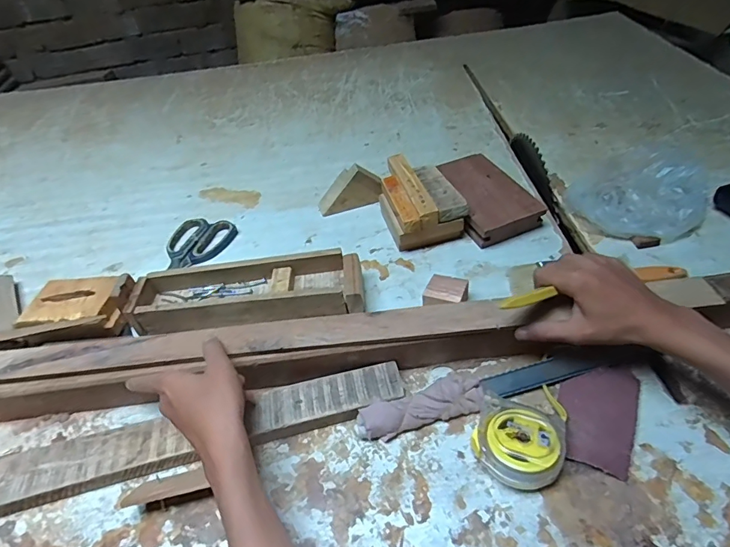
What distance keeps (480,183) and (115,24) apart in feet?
6.092

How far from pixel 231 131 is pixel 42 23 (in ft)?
4.648

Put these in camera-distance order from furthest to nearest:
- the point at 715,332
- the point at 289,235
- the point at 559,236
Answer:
the point at 289,235 > the point at 559,236 > the point at 715,332

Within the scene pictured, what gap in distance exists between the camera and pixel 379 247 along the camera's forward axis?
23.49 inches

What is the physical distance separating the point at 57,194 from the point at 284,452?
668 mm

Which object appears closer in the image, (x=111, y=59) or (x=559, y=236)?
(x=559, y=236)

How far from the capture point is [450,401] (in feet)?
1.313

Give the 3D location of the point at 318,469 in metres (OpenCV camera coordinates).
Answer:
(-0.041, 0.172, 0.390)

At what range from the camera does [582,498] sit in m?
0.348

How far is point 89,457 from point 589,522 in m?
0.426

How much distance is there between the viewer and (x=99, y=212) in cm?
72.5

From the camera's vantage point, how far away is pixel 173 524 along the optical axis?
0.372m

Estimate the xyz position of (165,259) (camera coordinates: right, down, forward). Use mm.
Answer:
(-274, -19, 616)

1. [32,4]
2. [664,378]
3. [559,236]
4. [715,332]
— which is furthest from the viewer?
[32,4]

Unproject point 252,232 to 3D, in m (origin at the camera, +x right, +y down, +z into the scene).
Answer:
(-0.164, -0.060, 0.654)

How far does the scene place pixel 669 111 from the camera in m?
0.787

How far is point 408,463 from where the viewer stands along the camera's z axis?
0.384m

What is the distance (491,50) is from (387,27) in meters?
0.693

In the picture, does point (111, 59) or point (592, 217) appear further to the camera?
point (111, 59)

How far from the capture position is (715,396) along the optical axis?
0.388 m

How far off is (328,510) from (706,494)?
11.66 inches

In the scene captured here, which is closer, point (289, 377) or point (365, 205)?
point (289, 377)

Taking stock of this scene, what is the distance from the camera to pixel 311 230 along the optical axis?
2.099ft
